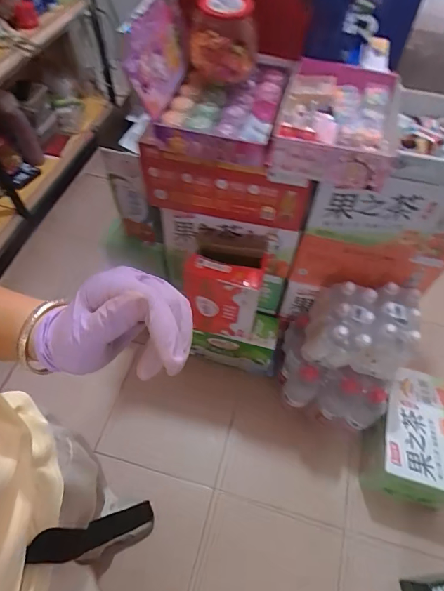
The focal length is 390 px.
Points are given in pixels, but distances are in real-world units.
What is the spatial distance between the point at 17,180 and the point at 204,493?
168.7 cm

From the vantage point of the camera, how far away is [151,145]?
899 millimetres

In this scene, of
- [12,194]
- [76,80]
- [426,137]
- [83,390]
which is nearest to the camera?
[426,137]

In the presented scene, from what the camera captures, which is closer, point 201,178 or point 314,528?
point 201,178

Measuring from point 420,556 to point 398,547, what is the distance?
68 millimetres

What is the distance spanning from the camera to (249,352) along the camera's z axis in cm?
133.4

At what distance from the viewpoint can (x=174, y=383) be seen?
1430 mm

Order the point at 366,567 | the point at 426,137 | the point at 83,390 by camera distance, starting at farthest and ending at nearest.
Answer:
the point at 83,390 > the point at 366,567 > the point at 426,137

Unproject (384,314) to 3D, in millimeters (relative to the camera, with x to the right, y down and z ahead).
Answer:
(414, 49, 995)

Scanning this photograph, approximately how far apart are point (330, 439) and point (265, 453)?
219mm

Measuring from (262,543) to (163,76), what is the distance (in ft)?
4.21

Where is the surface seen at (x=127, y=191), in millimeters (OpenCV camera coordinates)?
(-281, -311, 1164)

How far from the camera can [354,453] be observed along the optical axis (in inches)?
48.93

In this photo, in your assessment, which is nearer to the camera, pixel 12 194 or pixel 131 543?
pixel 131 543

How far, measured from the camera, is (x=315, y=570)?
1.09 m

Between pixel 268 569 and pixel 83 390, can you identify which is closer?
pixel 268 569

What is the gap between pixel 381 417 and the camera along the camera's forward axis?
1159 millimetres

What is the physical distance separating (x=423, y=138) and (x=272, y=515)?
110.3 centimetres

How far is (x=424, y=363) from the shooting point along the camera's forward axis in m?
1.53

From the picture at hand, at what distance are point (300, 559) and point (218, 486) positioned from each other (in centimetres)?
30.5

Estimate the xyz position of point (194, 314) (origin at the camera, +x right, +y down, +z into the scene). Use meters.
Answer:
(-0.084, 0.060, 1.219)

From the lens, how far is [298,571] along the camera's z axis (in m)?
1.09

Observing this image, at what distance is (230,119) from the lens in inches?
33.96
